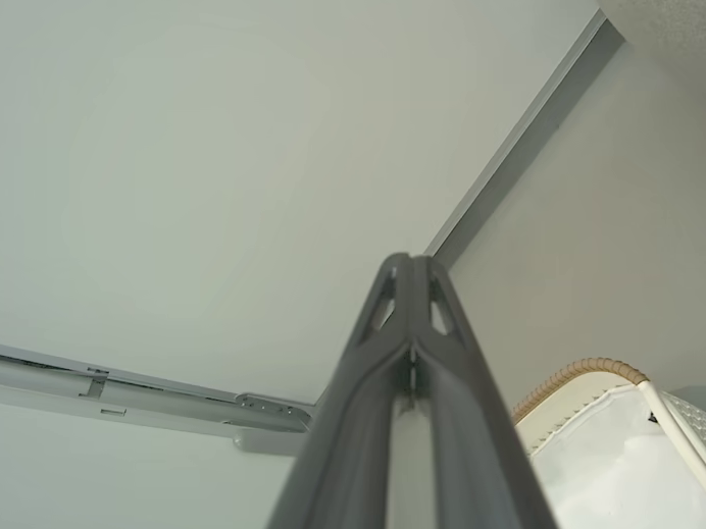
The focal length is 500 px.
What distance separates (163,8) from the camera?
2.101 feet

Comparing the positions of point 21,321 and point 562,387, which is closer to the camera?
point 562,387

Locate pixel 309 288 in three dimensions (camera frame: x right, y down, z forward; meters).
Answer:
(-0.079, 0.044, 0.943)

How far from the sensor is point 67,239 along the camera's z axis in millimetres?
823

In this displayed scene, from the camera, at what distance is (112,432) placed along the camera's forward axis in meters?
0.874

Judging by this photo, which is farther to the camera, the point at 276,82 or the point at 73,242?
the point at 73,242

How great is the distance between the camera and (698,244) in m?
0.532

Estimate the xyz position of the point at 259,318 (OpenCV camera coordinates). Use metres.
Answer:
(-0.176, 0.102, 0.978)

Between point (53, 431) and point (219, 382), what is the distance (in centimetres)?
32.0

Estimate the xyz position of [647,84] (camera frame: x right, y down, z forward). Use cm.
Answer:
(41.1, -25.4, 66.5)

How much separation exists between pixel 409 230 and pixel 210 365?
49.5 centimetres

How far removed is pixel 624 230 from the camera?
24.76 inches

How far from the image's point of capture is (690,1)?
0.868 ft

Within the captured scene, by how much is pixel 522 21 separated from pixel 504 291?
1.333ft

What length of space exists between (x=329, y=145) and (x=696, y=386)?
57.5cm

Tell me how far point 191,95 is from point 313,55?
177 millimetres

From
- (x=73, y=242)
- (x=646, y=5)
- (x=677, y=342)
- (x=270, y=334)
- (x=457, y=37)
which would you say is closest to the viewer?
(x=646, y=5)

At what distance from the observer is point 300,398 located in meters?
1.141

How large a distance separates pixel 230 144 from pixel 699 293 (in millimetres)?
643

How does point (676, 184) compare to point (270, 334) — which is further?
point (270, 334)

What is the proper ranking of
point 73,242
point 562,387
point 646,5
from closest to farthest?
1. point 646,5
2. point 562,387
3. point 73,242

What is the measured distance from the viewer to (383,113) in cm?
74.8

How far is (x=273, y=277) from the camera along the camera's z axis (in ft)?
3.019
